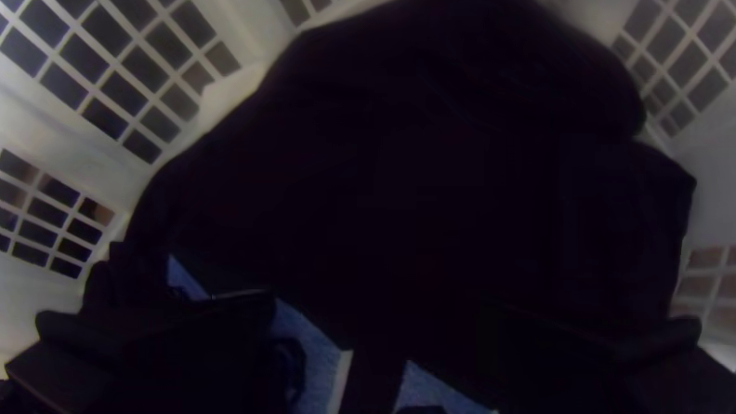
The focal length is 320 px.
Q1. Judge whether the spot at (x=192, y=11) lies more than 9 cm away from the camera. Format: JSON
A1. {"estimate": true}

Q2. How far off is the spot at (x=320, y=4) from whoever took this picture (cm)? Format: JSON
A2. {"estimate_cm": 21.4}

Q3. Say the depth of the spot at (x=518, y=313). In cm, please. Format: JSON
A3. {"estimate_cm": 7.5}

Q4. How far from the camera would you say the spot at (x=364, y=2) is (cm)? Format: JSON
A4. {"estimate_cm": 22.0}

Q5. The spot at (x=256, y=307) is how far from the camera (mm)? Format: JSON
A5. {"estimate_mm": 90}

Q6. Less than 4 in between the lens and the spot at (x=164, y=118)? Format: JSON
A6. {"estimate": false}

